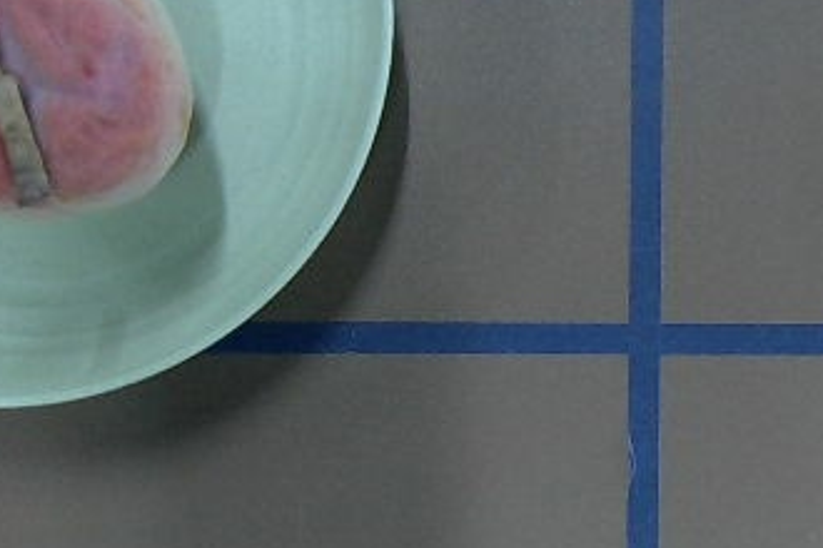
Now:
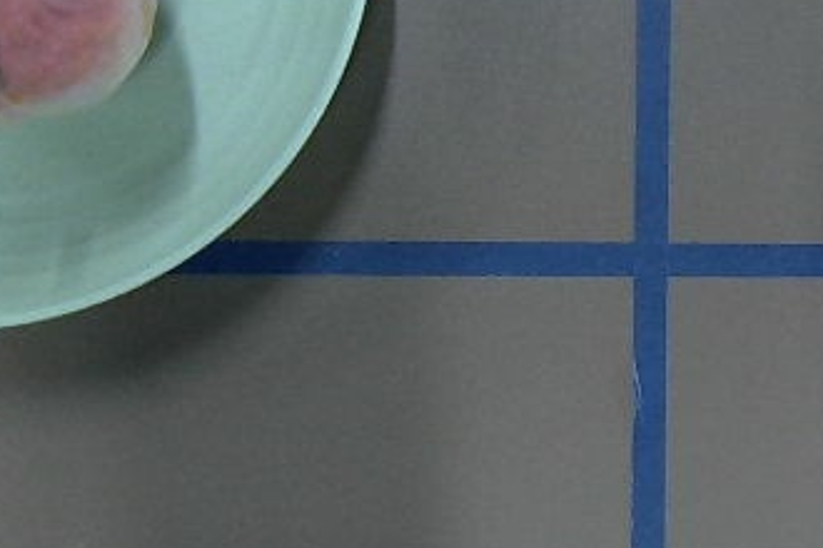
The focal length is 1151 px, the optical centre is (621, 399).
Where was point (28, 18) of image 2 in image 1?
[79, 128]
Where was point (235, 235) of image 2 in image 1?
[264, 316]
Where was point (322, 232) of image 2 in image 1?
[341, 314]
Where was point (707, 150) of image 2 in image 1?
[696, 238]
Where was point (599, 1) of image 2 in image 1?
[597, 102]
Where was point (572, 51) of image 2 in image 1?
[572, 147]
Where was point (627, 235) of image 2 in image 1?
[622, 316]
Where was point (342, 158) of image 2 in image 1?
[359, 246]
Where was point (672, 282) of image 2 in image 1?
[664, 360]
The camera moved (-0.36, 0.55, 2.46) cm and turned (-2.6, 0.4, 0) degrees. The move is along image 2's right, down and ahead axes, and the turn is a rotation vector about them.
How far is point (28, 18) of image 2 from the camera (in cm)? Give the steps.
In image 1: (79, 128)
Lens distortion: small
Without the rotation = (79, 128) rotated by (2.6, -0.4, 0) degrees = (63, 71)
Disparity in y = 71 - 18 = 53 px
Pixels from centre = 71 - 399 = -328 px
Depth = (focal length * move down - pixels from centre * move ahead) / disparity = (1151 * 0.55 - (-328) * 2.46) / 53 = (633.05 - (-806.88)) / 53 = 1439.93 / 53 = 27.2 cm
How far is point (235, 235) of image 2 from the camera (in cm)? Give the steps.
In image 1: (264, 316)
Lens distortion: small
Without the rotation = (264, 316) rotated by (2.6, -0.4, 0) degrees = (254, 263)
Disparity in y = 263 - 235 = 28 px
Pixels from centre = 263 - 399 = -136 px
Depth = (focal length * move down - pixels from centre * move ahead) / disparity = (1151 * 0.55 - (-136) * 2.46) / 28 = (633.05 - (-334.56)) / 28 = 967.61 / 28 = 34.6 cm
